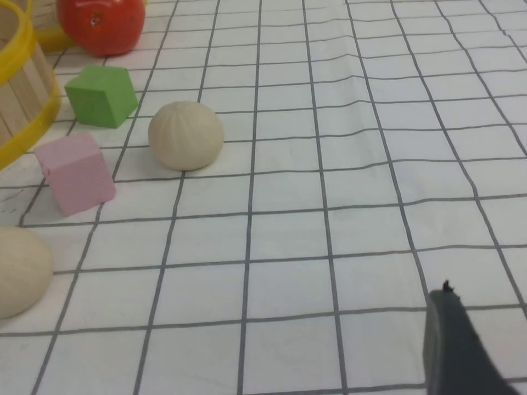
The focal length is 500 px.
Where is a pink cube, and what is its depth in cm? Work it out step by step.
Position in the image: (71, 161)
Endpoints: (62, 138), (90, 207)
Apparent span = √((90 - 62)² + (207 - 138)²) = 74 px
True span ≈ 4.7 cm
Depth = focal length × true span / apparent span = 500 × 4.7 / 74 = 31.8 cm
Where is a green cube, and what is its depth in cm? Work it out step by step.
Position in the image: (101, 94)
Endpoints: (91, 65), (113, 128)
Apparent span = √((113 - 91)² + (128 - 65)²) = 67 px
True span ≈ 5.2 cm
Depth = focal length × true span / apparent span = 500 × 5.2 / 67 = 38.8 cm
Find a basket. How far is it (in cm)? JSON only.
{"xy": [0, 99], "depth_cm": 34.6}
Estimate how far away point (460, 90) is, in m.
0.411
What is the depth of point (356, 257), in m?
0.285
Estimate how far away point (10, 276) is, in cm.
24.5
